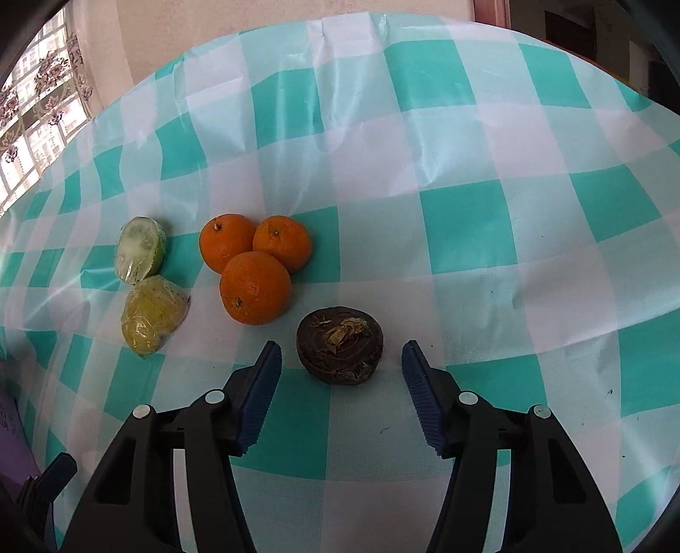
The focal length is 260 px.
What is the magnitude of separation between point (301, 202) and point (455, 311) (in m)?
0.13

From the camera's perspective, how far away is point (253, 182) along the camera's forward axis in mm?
187

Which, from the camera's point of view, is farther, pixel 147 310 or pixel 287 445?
pixel 147 310

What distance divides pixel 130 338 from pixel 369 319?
16.3 centimetres

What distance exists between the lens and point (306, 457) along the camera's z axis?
10.0 centimetres

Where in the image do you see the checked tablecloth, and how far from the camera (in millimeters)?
(468, 170), 147 millimeters

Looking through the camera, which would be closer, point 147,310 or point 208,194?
point 147,310

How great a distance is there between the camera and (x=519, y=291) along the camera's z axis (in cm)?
13.2

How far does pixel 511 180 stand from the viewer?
0.14 meters

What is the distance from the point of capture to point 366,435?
10.5 cm

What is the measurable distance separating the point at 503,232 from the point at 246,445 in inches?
6.70

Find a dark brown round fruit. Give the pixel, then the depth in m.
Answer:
[340,351], 0.112 m

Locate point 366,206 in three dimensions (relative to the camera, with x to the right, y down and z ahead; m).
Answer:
(0.016, -0.051, 0.173)

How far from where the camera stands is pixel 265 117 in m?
0.17

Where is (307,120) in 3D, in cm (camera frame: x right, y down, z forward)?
(-2.5, -11.8, 16.4)

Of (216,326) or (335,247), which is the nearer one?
(216,326)

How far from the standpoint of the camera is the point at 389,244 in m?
0.16

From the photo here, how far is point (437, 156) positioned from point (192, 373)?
208 millimetres

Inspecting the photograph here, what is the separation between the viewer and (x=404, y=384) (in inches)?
4.64
